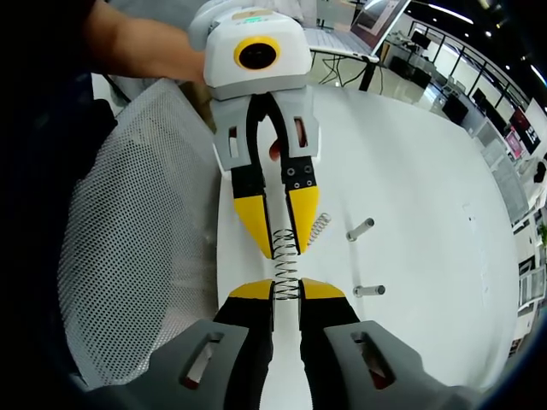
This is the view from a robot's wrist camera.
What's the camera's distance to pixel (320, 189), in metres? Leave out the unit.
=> 0.283
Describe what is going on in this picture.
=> Two grippers with yellow tips meet over a white table, with a coiled metal wire between them. A few small metal pieces lie on the table nearby, and a person's arm is visible near the far gripper. A grey mesh surface is on the left, and a room with screens and desks is in the background.
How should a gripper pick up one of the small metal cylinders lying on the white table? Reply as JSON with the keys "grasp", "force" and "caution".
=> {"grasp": "close the fingertips on opposite sides of the cylinder's body, near its middle", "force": "firm but moderate", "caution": "it may roll if nudged, so line up the fingers before closing"}
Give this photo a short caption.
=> Two yellow-tipped grippers at work over a white table
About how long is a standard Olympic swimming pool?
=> An Olympic swimming pool is 50 metres long.
